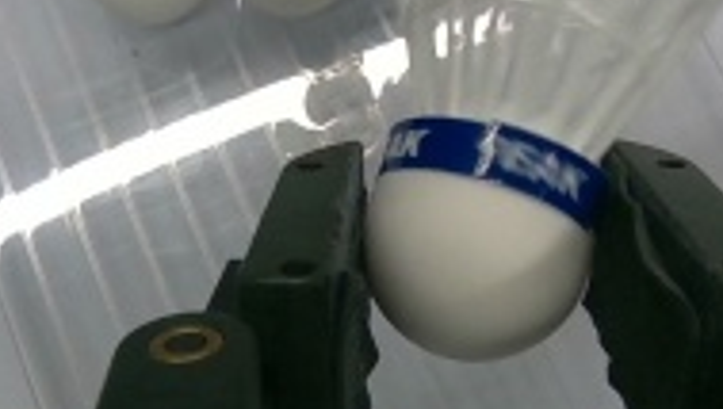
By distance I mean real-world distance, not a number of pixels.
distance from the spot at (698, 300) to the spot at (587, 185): 0.026 meters
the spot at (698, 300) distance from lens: 0.078 meters
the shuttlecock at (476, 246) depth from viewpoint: 0.097 meters
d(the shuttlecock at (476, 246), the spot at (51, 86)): 0.114 meters
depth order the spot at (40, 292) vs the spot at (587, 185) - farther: the spot at (40, 292)
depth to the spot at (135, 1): 0.159 meters
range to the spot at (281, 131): 0.172 meters
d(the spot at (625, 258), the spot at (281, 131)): 0.093 meters
